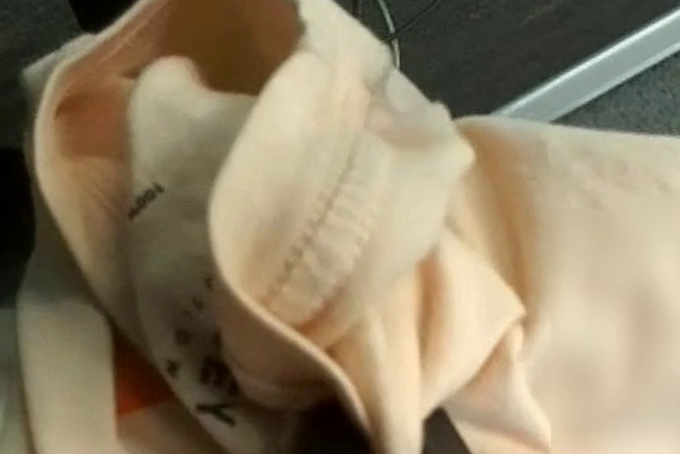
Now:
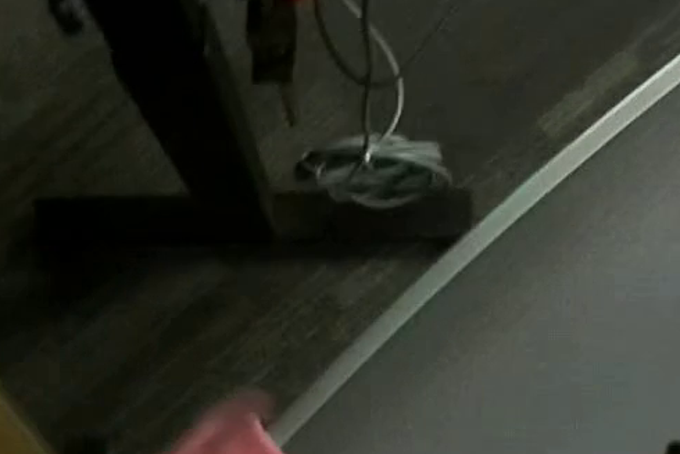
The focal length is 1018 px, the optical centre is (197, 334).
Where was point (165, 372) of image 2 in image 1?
hidden
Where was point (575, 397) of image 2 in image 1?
out of view
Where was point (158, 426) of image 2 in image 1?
hidden
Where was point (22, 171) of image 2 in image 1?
out of view
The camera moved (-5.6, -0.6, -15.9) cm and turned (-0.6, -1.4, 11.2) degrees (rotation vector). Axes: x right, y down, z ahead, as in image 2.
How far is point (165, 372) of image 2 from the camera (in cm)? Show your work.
Match in image 1: hidden, so can't triangulate
Depth by eye ~ 146.9 cm
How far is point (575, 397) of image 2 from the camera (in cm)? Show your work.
Match in image 1: out of view, so can't triangulate
Depth by eye ~ 36.2 cm
